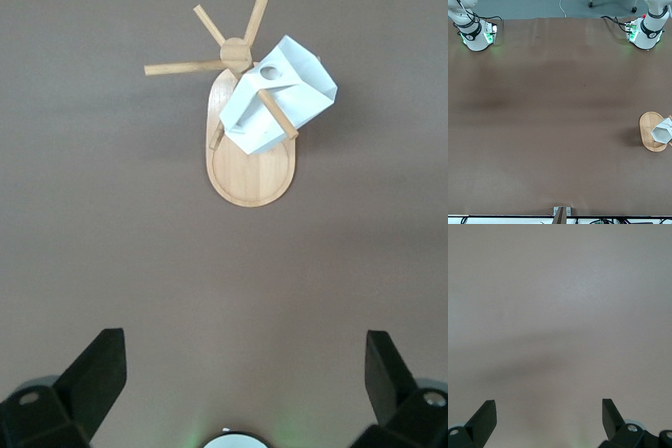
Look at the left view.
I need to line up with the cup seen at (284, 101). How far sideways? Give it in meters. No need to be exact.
Around 0.02 meters right.

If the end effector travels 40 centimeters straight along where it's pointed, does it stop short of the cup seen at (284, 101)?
no

